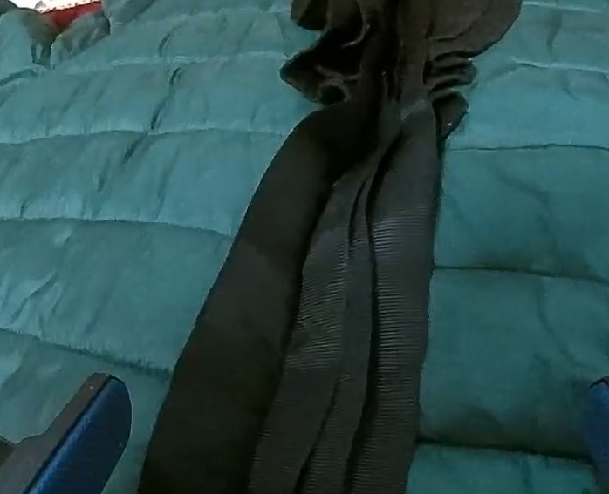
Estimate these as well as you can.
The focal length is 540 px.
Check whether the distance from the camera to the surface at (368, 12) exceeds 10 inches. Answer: nope
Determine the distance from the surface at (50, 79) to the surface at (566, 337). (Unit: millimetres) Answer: 277 millimetres
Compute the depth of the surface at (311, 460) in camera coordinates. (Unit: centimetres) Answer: 12.5 centimetres
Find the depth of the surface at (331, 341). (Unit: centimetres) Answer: 14.1 centimetres
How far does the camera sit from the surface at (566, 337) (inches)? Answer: 4.8 inches
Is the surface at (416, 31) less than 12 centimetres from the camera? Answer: nope
